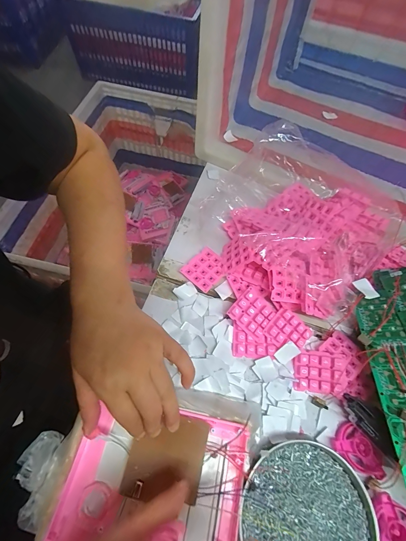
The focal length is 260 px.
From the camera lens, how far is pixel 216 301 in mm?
375

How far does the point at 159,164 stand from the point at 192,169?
0.588 ft

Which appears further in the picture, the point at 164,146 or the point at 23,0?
the point at 23,0

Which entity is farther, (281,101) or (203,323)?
(281,101)

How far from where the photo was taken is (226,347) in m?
0.342

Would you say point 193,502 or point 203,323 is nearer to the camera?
point 193,502

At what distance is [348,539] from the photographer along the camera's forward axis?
258 millimetres

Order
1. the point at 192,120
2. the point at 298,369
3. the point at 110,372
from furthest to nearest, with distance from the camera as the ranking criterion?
the point at 192,120
the point at 298,369
the point at 110,372

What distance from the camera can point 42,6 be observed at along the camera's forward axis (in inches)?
65.68

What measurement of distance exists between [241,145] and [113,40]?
1638 millimetres

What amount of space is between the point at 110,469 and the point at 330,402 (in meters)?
0.262

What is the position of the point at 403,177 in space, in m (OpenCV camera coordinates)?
(0.381, -0.177, 0.487)

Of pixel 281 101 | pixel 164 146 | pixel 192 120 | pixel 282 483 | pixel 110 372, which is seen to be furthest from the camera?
pixel 164 146

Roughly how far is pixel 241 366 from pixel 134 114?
114.1cm

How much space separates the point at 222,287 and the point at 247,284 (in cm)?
3.4

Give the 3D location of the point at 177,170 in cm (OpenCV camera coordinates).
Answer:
(-13.1, -51.2, 131.3)

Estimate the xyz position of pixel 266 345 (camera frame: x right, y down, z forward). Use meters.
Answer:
(0.085, 0.101, 0.344)

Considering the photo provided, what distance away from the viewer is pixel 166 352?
24.3cm

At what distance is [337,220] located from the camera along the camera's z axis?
374mm

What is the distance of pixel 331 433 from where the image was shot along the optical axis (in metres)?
0.306

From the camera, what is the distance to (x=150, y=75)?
63.53 inches

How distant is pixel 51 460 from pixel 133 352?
5.73 inches

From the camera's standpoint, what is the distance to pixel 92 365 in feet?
0.724
